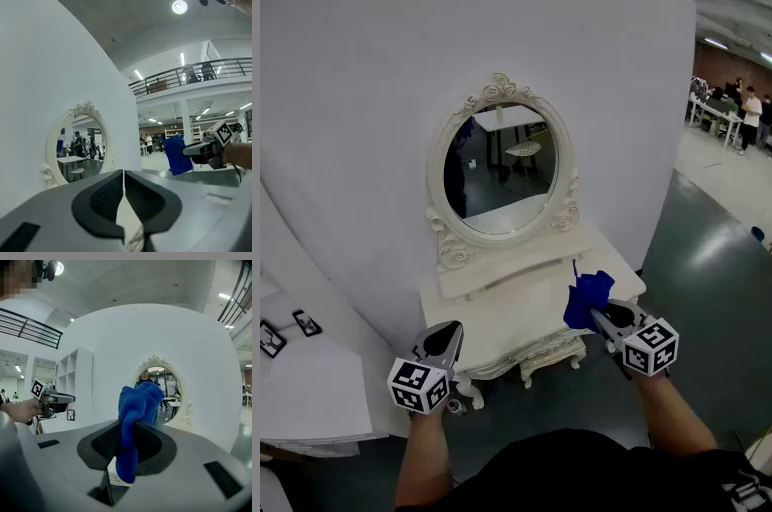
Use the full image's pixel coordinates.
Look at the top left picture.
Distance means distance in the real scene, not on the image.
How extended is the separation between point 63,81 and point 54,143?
0.44 m

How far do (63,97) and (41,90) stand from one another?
0.511 feet

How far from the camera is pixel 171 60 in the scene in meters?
3.94

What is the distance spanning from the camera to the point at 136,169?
4.370 ft

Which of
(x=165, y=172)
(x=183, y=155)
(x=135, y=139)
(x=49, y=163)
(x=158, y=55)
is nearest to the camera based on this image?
(x=183, y=155)

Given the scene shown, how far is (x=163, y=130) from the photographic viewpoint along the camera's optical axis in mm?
6197

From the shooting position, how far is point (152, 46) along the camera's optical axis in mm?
3151

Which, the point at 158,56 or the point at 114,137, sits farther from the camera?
the point at 158,56

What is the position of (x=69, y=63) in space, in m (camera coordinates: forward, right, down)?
(0.558, -0.444, -0.509)

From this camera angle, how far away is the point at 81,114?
2.114 feet

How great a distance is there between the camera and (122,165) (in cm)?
98.4

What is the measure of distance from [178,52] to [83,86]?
209.88 inches

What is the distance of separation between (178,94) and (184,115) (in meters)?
0.74

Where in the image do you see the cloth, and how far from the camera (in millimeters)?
(176,155), 286 millimeters

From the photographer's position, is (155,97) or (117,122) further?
(155,97)

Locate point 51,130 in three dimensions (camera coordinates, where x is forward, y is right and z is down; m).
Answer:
(0.441, -0.453, 0.030)

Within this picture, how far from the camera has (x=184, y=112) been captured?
105.28 inches

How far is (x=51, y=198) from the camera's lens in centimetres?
3.9
